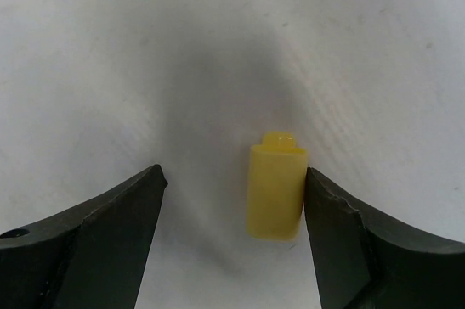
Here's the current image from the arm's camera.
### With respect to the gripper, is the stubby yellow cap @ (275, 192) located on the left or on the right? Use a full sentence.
The stubby yellow cap @ (275, 192) is positioned to the gripper's right.

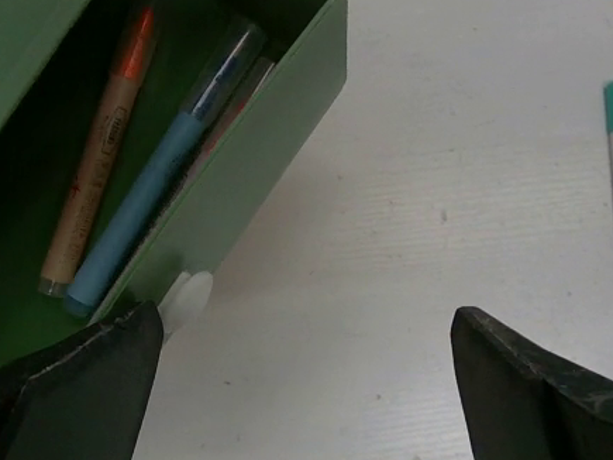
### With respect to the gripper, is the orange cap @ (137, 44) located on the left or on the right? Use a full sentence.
The orange cap @ (137, 44) is positioned to the gripper's left.

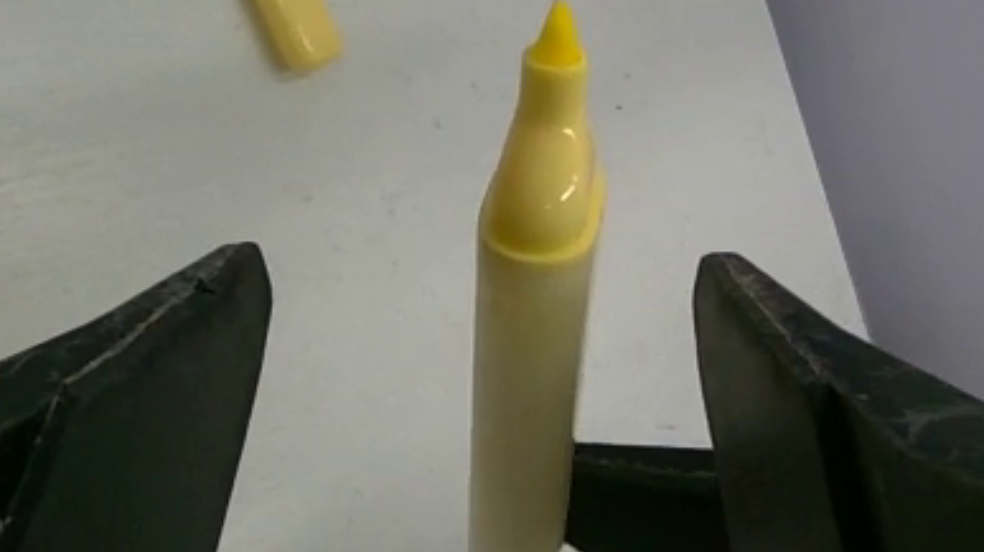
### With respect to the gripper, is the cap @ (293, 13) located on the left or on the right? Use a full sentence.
The cap @ (293, 13) is positioned to the gripper's left.

